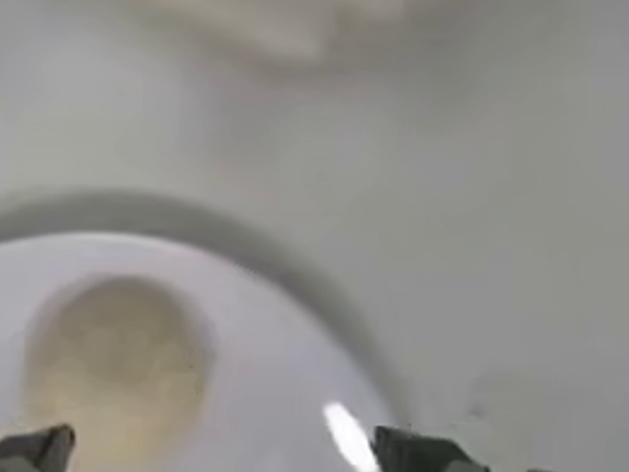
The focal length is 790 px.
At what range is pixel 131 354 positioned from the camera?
0.364 meters

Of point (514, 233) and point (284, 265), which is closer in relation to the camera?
point (284, 265)

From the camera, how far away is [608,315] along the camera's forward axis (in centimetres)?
46.5

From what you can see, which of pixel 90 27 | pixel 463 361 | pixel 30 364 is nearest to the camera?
pixel 30 364

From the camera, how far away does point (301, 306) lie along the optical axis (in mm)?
378

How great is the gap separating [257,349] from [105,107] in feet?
0.460

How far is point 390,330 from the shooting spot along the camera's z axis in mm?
421

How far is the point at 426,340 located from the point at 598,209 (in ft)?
0.420

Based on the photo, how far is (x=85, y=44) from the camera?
1.253ft

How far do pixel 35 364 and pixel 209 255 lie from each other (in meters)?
0.095

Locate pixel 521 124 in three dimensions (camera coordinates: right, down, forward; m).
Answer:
(0.111, -0.061, 0.461)

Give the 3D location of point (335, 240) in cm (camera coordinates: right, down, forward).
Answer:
(0.9, 0.3, 41.6)

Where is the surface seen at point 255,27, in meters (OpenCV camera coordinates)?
(-0.021, -0.072, 0.276)

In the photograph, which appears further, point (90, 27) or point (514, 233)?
point (514, 233)

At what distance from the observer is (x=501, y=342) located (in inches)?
17.38

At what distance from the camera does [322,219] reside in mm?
415

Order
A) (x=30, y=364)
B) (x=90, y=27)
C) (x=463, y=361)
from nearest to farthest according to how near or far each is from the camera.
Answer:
(x=30, y=364) < (x=90, y=27) < (x=463, y=361)

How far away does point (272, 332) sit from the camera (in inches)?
15.02

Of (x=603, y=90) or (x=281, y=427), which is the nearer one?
(x=281, y=427)

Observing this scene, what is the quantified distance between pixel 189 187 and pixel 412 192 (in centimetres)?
12.0

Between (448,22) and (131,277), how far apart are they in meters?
0.227

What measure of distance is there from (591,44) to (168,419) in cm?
31.8

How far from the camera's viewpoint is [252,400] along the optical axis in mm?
384
